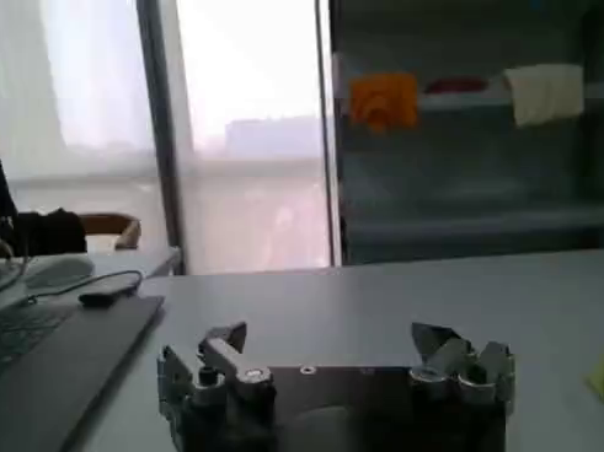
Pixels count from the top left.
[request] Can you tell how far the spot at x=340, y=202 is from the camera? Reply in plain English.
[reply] The picture puts the spot at x=340, y=202 at a depth of 1.07 m.
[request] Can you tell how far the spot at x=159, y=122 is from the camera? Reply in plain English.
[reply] The picture puts the spot at x=159, y=122 at a depth of 1.72 m.
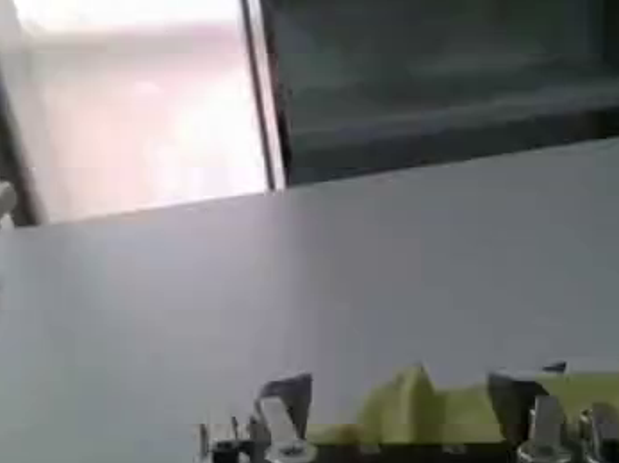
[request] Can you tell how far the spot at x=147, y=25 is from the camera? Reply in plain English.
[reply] The picture puts the spot at x=147, y=25 at a depth of 1.59 m.
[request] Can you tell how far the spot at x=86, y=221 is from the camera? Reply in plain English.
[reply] The picture puts the spot at x=86, y=221 at a depth of 0.59 m.
